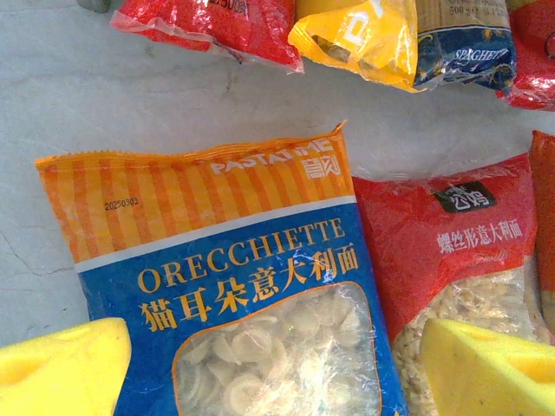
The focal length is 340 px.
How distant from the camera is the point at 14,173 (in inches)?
7.55

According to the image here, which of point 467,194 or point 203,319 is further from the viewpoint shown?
point 467,194

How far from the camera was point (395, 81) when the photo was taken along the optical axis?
18.8cm

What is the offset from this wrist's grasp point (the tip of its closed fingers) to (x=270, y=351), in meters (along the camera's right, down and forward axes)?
(-0.002, 0.040, 0.086)

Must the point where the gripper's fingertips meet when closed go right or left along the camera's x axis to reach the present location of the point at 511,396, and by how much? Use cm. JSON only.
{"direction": "right", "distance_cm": 4.2}

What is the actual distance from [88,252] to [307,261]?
0.364 feet

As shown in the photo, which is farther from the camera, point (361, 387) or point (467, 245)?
point (467, 245)

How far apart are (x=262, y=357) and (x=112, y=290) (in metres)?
0.083

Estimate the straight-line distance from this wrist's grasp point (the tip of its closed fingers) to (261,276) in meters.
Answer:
0.082

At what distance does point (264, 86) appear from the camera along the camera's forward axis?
25.6 cm

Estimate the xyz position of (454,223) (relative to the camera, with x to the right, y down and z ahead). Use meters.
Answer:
(0.126, 0.010, 0.234)

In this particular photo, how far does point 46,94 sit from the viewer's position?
20.4 centimetres

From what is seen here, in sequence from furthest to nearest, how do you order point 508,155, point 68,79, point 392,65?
point 508,155 > point 68,79 > point 392,65

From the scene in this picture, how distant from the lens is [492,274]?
239 millimetres

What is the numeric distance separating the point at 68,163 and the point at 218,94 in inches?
4.48

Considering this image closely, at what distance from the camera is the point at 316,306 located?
0.189 metres

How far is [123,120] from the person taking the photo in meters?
0.217

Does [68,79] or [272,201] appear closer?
[272,201]

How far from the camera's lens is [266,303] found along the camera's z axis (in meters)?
0.175

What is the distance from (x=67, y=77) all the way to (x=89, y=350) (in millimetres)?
197

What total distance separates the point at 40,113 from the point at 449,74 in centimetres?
24.8

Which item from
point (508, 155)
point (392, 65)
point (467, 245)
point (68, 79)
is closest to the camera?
point (392, 65)

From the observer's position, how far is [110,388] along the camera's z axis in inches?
3.31

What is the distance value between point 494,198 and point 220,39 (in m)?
0.223

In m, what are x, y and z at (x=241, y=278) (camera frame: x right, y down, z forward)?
(-0.016, 0.035, 0.171)

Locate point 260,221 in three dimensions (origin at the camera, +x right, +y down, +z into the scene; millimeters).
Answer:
(-6, 6, 181)

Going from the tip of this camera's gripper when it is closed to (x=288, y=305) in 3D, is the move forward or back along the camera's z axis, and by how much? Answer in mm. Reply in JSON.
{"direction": "forward", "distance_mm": 89}
